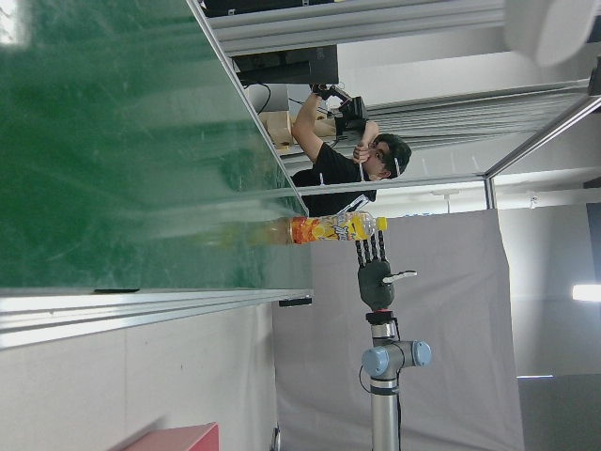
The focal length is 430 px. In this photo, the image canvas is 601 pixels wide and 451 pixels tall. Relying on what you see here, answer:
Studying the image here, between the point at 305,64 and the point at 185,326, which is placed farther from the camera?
the point at 305,64

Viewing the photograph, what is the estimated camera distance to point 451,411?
5.296 feet

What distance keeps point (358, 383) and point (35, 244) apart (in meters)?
1.640

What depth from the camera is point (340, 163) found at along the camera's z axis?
1974mm

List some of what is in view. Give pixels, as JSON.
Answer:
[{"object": "person", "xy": [346, 160]}]

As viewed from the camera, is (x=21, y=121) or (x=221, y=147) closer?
(x=21, y=121)

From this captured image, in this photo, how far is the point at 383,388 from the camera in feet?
3.929

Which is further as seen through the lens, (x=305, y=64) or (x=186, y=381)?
(x=305, y=64)

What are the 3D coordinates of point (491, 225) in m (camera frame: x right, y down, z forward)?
(0.745, 0.000, 1.701)

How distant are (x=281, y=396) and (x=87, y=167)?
64.94 inches

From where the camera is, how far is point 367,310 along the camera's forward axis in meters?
1.692

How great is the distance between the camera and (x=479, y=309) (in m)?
1.660

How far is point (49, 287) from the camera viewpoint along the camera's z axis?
175 millimetres

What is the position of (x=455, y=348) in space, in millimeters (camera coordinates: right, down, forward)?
(587, 469, 1649)

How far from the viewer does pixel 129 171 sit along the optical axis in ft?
0.795

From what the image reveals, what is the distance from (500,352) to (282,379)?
33.05 inches

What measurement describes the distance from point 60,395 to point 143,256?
1.096 ft

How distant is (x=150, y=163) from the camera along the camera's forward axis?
271 mm
